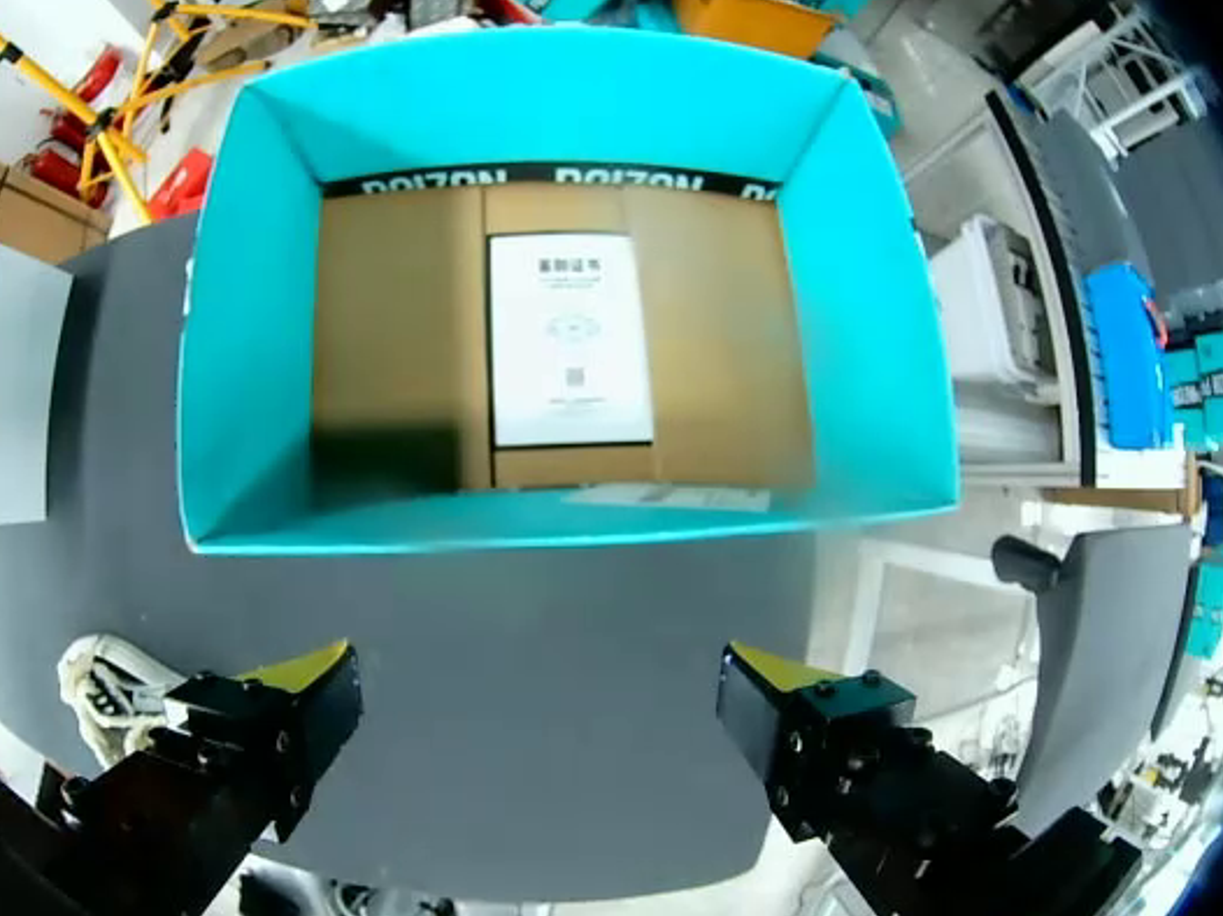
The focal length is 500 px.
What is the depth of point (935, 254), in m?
0.345
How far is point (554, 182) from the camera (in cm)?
33.6
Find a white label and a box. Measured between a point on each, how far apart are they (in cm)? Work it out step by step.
White label: at (570, 370), depth ≈ 34.7 cm
Box: at (322, 149), depth ≈ 27.5 cm
Gap in the image plane ≈ 24.5 cm
Depth gap = 34.7 - 27.5 = 7.2 cm
Distance = √(gap in the image plane² + depth gap²) = √(24.5² + 7.2²) = 25.5 cm
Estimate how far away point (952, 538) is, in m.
0.384
